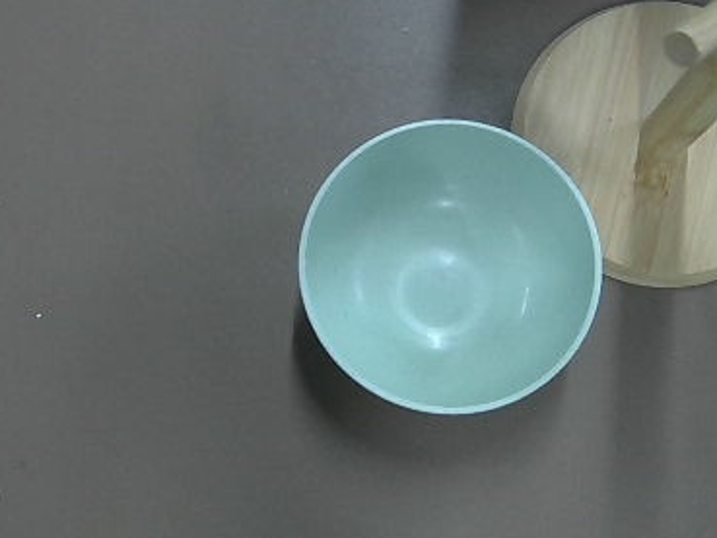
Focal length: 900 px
What's the green bowl @ x=451, y=243's width, in metres?
Answer: 0.134 m
Range to the green bowl @ x=451, y=243, in metres?
Answer: 0.447 m
